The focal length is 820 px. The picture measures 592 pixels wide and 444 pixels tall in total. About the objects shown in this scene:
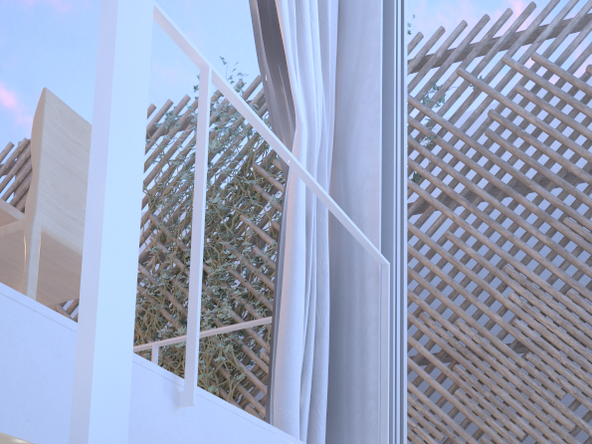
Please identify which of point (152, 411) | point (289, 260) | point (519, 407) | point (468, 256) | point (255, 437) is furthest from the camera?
point (468, 256)

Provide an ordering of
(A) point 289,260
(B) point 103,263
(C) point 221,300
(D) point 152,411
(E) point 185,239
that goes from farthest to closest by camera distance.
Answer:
(E) point 185,239
(C) point 221,300
(A) point 289,260
(D) point 152,411
(B) point 103,263

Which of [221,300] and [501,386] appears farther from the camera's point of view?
[221,300]

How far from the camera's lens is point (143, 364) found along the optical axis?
1.12 meters

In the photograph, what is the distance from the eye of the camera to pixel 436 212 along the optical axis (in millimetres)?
5631

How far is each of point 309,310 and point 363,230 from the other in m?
0.26

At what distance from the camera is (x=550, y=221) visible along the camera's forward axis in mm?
3808

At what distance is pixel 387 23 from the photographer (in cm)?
234

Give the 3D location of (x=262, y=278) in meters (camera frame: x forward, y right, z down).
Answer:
(4.30, -0.17, 0.27)

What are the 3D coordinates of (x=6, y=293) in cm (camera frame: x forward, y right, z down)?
(96, -32, 8)

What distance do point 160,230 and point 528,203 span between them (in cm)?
195

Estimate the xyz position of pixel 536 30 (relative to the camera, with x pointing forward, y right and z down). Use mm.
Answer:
(4460, 1159, -860)

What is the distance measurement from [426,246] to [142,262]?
1820mm

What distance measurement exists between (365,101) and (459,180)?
2.04m

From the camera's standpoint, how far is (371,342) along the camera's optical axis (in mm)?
1836

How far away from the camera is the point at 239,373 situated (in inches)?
162

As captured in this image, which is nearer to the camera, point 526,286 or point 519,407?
point 519,407

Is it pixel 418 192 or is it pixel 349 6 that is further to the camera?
pixel 418 192

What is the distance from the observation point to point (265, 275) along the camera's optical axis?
4.38 m

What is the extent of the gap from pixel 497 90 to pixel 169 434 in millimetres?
3512

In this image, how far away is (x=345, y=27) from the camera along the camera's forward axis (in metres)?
2.30

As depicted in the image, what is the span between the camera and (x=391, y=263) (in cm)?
201

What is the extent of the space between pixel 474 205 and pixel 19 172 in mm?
2891
